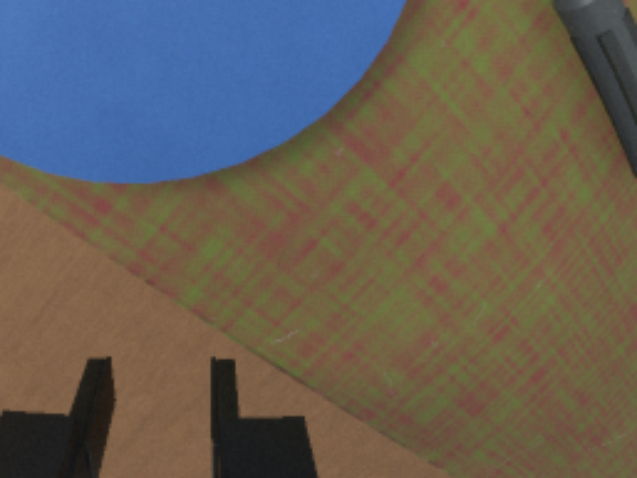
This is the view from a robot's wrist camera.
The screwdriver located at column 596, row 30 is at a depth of 91 mm.
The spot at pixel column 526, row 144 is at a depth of 112 mm.
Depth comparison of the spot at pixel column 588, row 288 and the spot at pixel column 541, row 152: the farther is the spot at pixel column 588, row 288.
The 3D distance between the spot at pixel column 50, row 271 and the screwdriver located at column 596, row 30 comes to 1147 mm.
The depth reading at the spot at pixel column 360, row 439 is 1469 mm.
